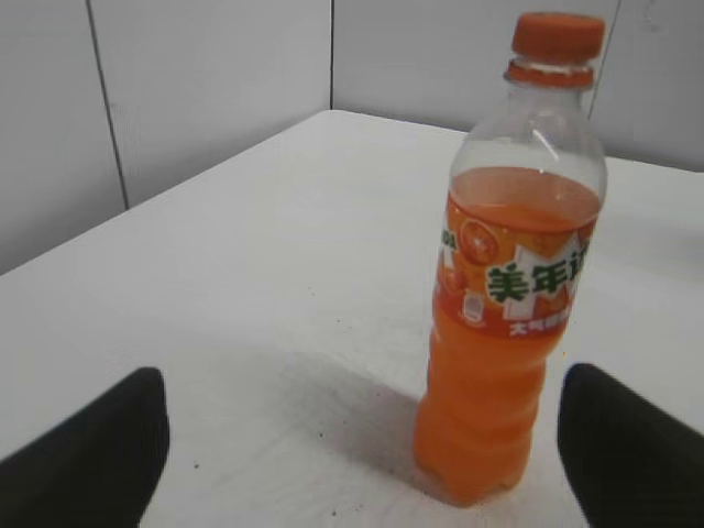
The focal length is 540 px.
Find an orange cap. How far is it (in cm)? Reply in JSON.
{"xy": [546, 37], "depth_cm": 19.9}
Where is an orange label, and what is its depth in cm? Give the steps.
Location: (507, 279)
Opposite edges: (439, 261), (577, 284)
Apparent size = √((577 − 439)² + (284 − 261)²) = 140 px
True size ≈ 5.7 cm
Depth = focal length × true size ÷ apparent size = 540 × 5.7 ÷ 140 = 22.0 cm
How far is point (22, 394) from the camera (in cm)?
35.4
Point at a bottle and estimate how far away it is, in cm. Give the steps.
Location: (526, 193)
Opposite edges: (441, 248), (581, 269)
Apparent size = √((581 − 441)² + (269 − 248)²) = 142 px
True size ≈ 5.6 cm
Depth = focal length × true size ÷ apparent size = 540 × 5.6 ÷ 142 = 21.3 cm
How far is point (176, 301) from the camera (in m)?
0.441
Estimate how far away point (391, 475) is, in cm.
31.0
